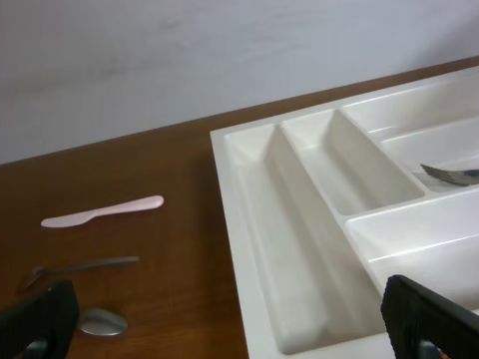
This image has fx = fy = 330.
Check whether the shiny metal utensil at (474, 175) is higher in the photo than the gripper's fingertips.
Yes

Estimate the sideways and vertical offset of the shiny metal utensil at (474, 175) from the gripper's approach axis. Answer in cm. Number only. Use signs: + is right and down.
[25.6, 7.2]

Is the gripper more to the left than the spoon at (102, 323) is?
No

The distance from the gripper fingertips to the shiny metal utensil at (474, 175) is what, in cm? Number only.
35.7

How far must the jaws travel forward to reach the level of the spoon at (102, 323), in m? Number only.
0.125

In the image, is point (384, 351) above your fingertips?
No

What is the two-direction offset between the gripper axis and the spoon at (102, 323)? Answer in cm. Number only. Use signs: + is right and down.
[-11.3, 16.3]

